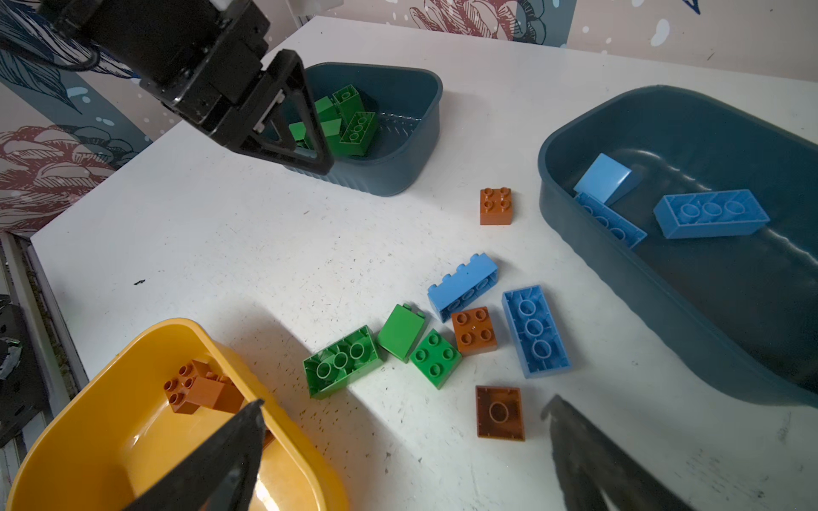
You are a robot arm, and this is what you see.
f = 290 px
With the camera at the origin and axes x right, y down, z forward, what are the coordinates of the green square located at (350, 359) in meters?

(-0.050, 0.090, 0.255)

